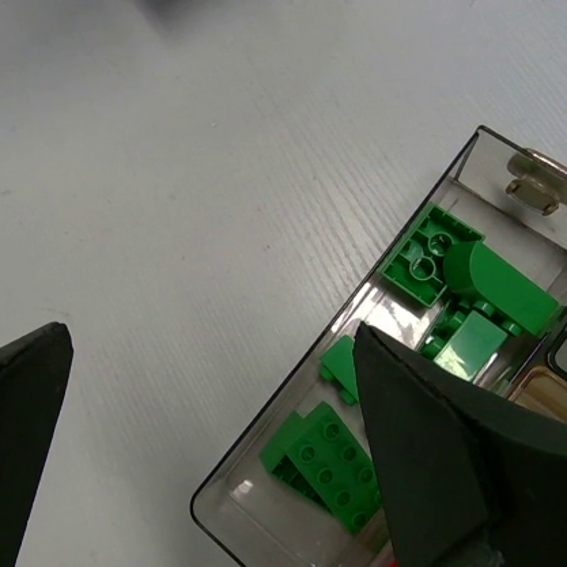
Prompt: What about the beige clasp, within 40 cm of the jaw tips?
Response: yes

